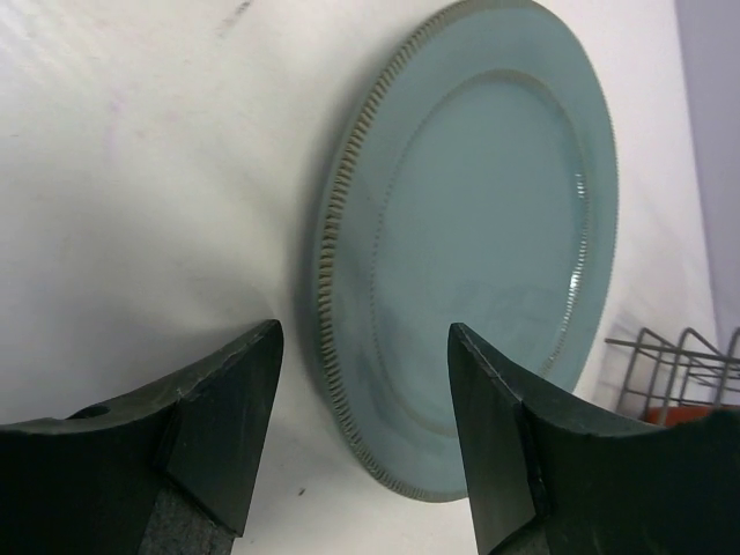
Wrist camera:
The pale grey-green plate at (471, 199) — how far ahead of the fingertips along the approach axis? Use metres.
0.066
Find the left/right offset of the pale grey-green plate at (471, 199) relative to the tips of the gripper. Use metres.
right by 0.043
